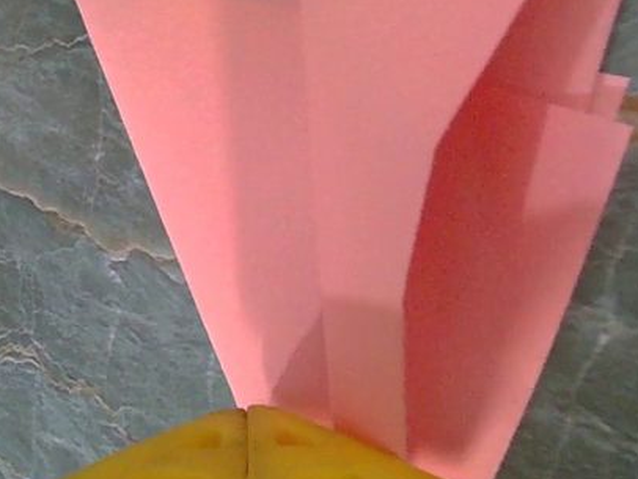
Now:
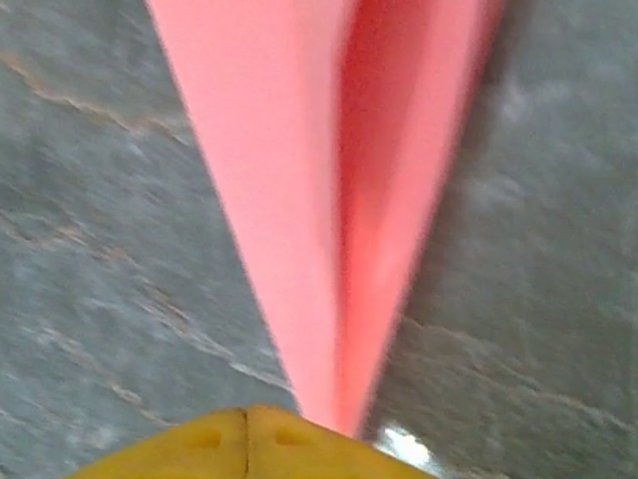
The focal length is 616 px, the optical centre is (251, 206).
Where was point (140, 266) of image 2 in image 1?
[114, 412]
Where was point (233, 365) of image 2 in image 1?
out of view
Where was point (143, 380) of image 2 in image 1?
out of view
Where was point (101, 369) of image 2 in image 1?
out of view
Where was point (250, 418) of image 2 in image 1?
on the gripper
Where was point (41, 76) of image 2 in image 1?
out of view
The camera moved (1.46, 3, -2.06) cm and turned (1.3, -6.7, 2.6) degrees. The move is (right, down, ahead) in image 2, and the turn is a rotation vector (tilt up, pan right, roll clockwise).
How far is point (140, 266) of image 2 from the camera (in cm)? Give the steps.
Same point in image 1: (114, 412)
Lens distortion: small
Corrected for the turn = (114, 412) rotated by (-1.3, 6.7, -2.6) degrees = (197, 428)
Shift in y = 428 - 266 = 162 px
Pixels from centre = 428 - 206 = 222 px
Depth = (focal length * move down - pixels from centre * move ahead) / shift = (616 * 3 - 222 * (-2.06)) / 162 = (1848 - (-457.32)) / 162 = 2305.32 / 162 = 14.2 cm
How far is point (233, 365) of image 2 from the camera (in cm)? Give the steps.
Same point in image 1: out of view, so can't triangulate
Estimated depth ≈ 12.5 cm
